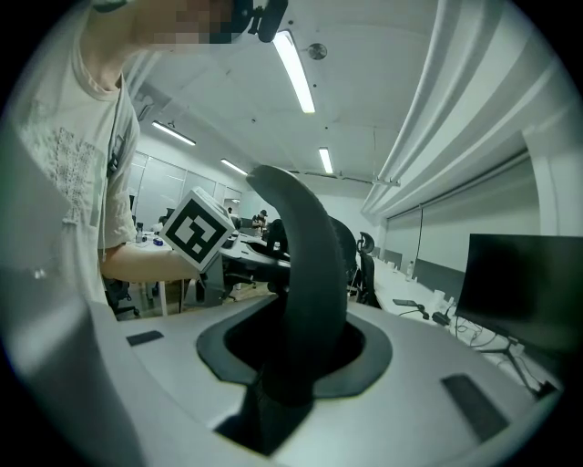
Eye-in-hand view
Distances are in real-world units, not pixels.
spatial distance point (321, 126) to point (239, 161) ... 3.38 metres
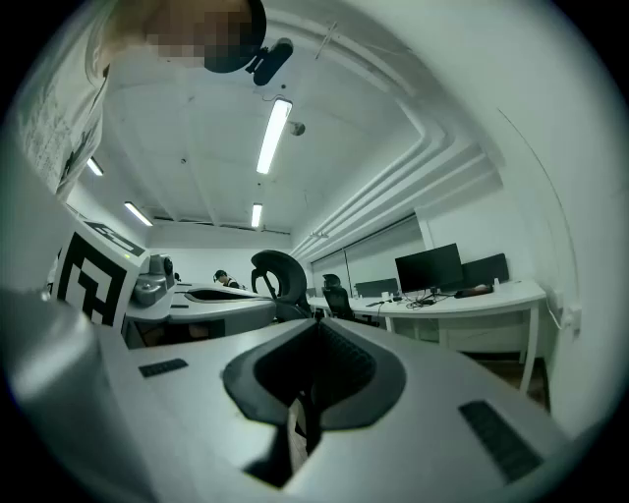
spatial distance point (331, 253) to point (223, 238) ... 3.22 metres
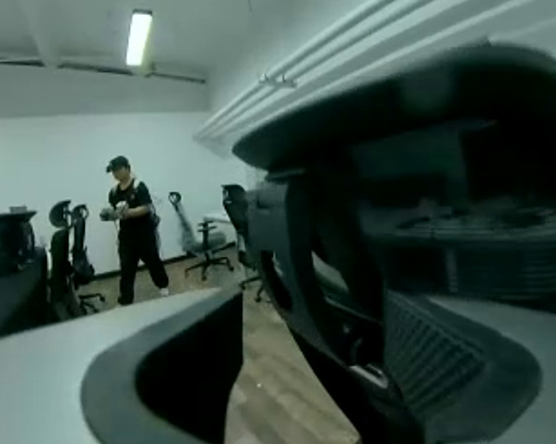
spatial distance point (491, 29) to point (468, 33) ... 0.15 metres
